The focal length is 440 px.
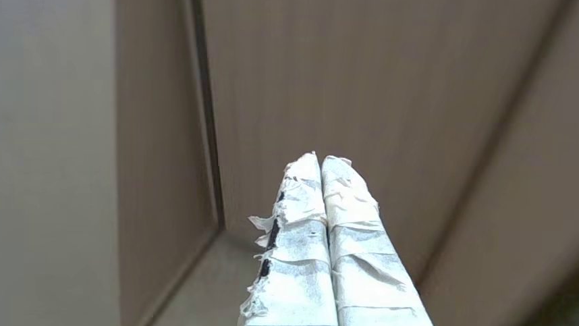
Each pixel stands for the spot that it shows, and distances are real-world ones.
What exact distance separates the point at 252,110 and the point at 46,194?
1.074ft

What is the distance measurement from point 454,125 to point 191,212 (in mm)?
537

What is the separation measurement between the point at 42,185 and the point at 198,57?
31.4cm

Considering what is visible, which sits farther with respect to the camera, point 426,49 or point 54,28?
point 426,49

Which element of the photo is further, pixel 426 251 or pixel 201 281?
pixel 201 281

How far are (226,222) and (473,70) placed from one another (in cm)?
63.3

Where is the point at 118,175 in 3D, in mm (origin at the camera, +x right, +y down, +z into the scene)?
(-236, 17, 603)

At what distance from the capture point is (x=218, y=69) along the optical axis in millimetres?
672

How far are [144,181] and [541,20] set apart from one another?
55.4 centimetres

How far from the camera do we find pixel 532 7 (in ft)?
1.462

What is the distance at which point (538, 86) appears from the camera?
0.483 metres

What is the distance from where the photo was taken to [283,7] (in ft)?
1.830

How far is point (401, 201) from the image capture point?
704 mm

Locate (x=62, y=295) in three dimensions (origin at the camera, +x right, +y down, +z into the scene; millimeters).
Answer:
(-305, 178, 569)

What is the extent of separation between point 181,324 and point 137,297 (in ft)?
0.438

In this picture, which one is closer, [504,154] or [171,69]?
[504,154]

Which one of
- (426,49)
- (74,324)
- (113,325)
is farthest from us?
(113,325)

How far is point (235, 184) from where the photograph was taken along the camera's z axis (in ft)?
2.846

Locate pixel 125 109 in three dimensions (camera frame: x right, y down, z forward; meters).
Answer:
(-0.213, -0.070, 0.576)

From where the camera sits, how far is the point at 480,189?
61.1 cm

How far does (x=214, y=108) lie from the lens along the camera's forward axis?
29.10 inches

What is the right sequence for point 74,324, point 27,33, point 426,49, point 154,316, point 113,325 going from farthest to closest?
point 154,316, point 113,325, point 74,324, point 426,49, point 27,33

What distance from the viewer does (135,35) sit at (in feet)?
1.805
